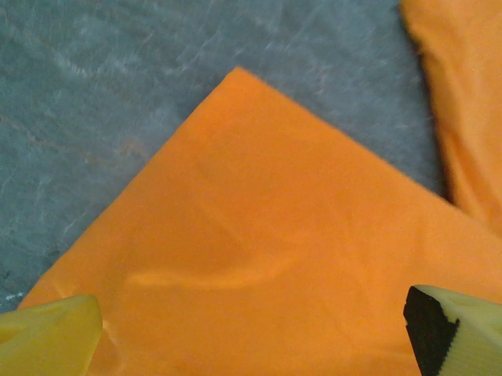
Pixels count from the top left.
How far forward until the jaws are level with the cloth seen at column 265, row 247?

8.2 cm.

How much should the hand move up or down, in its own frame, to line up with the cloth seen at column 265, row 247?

Down by 4.0 cm.

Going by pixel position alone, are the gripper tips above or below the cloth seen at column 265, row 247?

Below.

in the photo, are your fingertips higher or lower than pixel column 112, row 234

Lower.

